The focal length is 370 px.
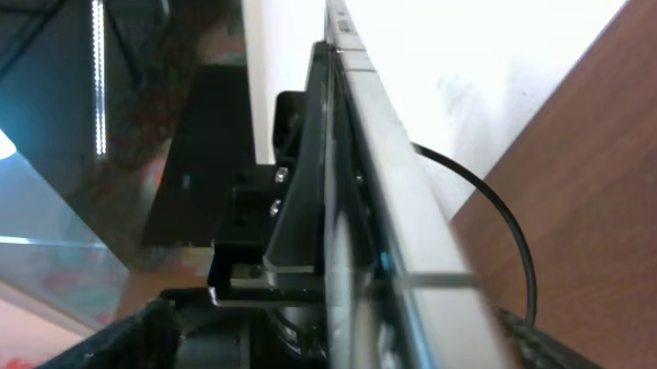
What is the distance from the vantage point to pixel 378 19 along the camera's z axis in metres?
0.390

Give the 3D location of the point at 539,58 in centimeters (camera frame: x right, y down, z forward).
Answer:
(24.5, -14.7, 42.4)

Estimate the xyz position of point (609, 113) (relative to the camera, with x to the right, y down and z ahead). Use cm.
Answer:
(28.9, -7.3, 37.4)

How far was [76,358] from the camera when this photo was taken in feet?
0.208

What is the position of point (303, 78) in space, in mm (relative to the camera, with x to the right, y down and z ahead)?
(-31, -130, 448)

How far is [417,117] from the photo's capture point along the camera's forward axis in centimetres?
51.0

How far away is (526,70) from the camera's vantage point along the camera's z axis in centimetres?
43.8

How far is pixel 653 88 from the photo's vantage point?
1.081 feet

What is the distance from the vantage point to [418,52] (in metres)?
0.423

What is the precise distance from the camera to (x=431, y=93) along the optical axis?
47.2 centimetres

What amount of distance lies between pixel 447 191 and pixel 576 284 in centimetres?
28.5

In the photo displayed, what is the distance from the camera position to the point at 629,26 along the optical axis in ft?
1.180

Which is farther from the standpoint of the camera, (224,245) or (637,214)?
(637,214)

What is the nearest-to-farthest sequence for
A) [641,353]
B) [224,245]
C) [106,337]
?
[106,337], [224,245], [641,353]

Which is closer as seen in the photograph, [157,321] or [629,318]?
[157,321]

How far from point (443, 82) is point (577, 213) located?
21.5 cm

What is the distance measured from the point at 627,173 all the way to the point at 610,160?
0.025 metres

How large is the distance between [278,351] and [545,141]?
43.2 centimetres

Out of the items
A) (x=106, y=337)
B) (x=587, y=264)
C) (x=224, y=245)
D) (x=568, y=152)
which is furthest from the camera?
(x=568, y=152)

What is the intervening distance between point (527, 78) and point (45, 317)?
1321mm

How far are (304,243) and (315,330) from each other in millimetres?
72

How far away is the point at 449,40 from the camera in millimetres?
408
